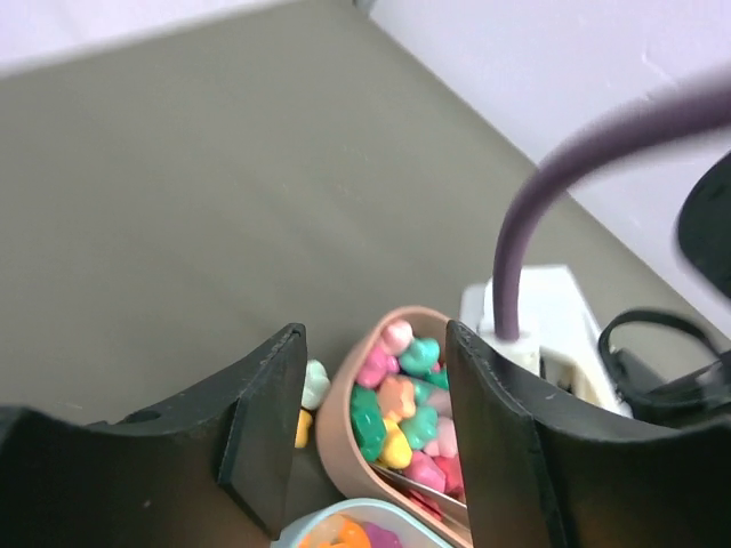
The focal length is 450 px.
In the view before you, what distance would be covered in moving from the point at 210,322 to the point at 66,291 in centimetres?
6.5

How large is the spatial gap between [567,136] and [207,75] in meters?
0.402

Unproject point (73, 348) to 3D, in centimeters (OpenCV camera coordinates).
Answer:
(-12.9, 3.2, 19.1)

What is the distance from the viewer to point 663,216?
20.63 inches

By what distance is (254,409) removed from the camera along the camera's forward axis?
0.089 m

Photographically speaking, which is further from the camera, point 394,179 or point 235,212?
point 394,179

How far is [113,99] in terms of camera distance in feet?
0.880

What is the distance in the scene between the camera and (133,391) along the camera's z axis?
0.637 feet

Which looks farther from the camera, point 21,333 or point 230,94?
point 230,94

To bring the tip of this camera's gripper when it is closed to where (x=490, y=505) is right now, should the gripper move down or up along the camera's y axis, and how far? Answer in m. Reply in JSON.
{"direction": "down", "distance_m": 0.028}

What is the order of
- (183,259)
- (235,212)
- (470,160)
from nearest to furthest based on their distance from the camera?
1. (183,259)
2. (235,212)
3. (470,160)

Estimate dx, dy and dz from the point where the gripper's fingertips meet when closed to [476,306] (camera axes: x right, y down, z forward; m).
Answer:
(0.039, -0.007, 0.020)

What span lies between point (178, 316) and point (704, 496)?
222 millimetres

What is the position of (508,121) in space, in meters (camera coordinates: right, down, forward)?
(0.167, -0.186, 0.538)

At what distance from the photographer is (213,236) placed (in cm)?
25.4

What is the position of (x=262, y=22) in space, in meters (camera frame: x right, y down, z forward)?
(-0.096, -0.221, 0.387)

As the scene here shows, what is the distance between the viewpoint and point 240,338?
23.1 centimetres

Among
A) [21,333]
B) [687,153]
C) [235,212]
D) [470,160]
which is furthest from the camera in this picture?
[687,153]

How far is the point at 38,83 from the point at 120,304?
14.5 centimetres

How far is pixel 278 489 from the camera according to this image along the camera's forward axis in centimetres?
10.9

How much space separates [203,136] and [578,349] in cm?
25.4

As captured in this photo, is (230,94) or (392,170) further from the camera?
(392,170)

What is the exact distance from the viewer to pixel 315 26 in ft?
1.401

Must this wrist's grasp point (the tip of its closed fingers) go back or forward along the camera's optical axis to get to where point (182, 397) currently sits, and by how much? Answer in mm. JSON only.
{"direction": "back", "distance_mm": 64}

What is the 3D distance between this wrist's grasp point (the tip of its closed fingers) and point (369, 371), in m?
0.084

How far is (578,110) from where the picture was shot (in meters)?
0.501

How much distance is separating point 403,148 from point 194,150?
0.182 metres
